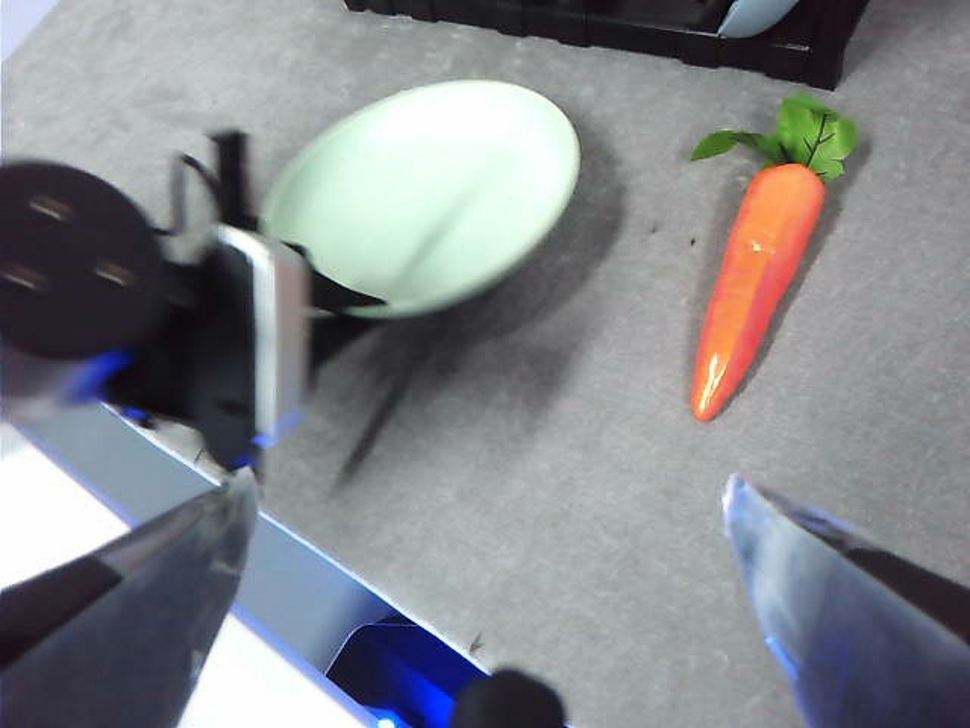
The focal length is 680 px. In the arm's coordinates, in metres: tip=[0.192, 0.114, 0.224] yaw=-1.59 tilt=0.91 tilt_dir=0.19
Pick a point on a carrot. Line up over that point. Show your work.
Carrot: pixel (810, 144)
Spot straight below the gripper: (614, 639)
Error right in the image ≈ 0.125 m
Error up in the image ≈ 0.237 m
Image right, in the arm's axes = (cos(yaw), sin(yaw)) = (cos(-1.59), sin(-1.59)) = (-0.019, -1.000)
Image up, in the arm's axes = (-sin(yaw), cos(yaw)) = (1.000, -0.019)
Move = error right · image right + error up · image up = 0.125 · (-0.019, -1.000) + 0.237 · (1.000, -0.019) = (0.235, -0.130) m
New position = tip + move = (0.192, 0.114) + (0.235, -0.130) = (0.427, -0.016) m
Distance to move = √(0.235² + (-0.130)²) = 0.269 m
Already lined up (within 0.02 m)? 0.269 ≥ 0.02, so no
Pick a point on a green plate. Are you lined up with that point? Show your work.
Green plate: pixel (429, 193)
Spot straight below the gripper: (614, 639)
Error right in the image ≈ -0.096 m
Error up in the image ≈ 0.271 m
Image right, in the arm's axes = (cos(yaw), sin(yaw)) = (cos(-1.59), sin(-1.59)) = (-0.019, -1.000)
Image up, in the arm's axes = (-sin(yaw), cos(yaw)) = (1.000, -0.019)
Move = error right · image right + error up · image up = -0.096 · (-0.019, -1.000) + 0.271 · (1.000, -0.019) = (0.273, 0.091) m
New position = tip + move = (0.192, 0.114) + (0.273, 0.091) = (0.465, 0.205) m
Distance to move = √(0.273² + 0.091²) = 0.288 m
Lined up (within 0.02 m)? 0.288 ≥ 0.02, so no
